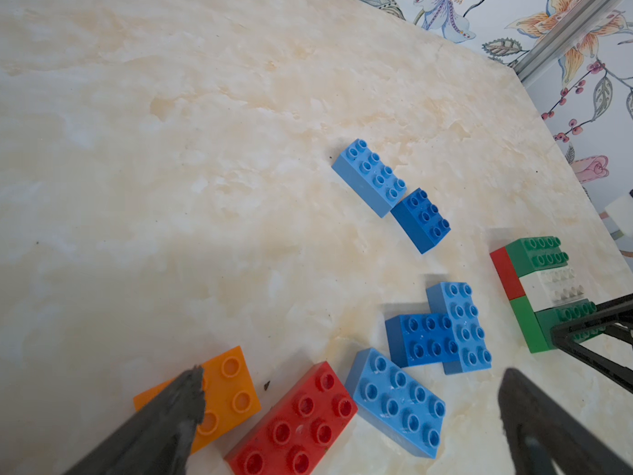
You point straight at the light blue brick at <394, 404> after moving 2.5 centimeters to the right and 8.7 centimeters down.
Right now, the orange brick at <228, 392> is 8.3 centimeters from the gripper tips.
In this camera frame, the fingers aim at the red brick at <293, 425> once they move down.
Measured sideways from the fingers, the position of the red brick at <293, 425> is 2.9 centimeters to the left.
